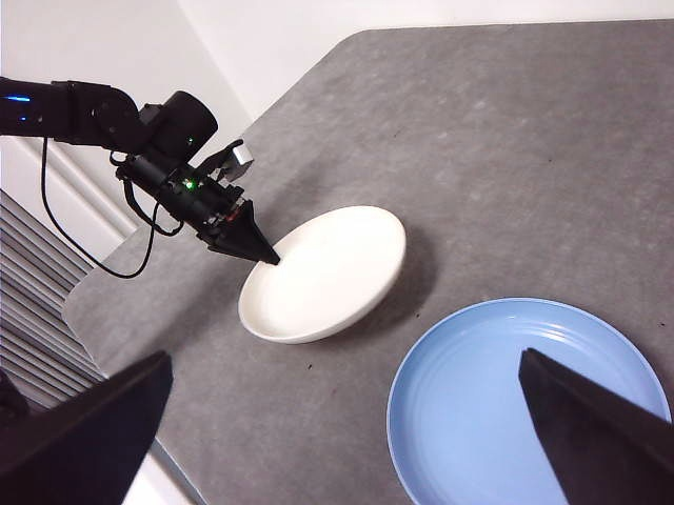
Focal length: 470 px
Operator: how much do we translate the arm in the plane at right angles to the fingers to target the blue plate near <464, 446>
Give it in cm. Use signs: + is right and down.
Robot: 9.2, 20.4
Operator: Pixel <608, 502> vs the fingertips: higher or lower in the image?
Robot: Lower
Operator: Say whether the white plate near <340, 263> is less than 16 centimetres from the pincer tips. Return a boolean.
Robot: False
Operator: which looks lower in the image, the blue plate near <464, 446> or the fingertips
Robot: The blue plate near <464, 446>
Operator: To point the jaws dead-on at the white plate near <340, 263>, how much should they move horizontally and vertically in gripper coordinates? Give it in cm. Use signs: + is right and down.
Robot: -0.5, 13.2
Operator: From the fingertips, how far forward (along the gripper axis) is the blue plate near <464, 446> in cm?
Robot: 18.6
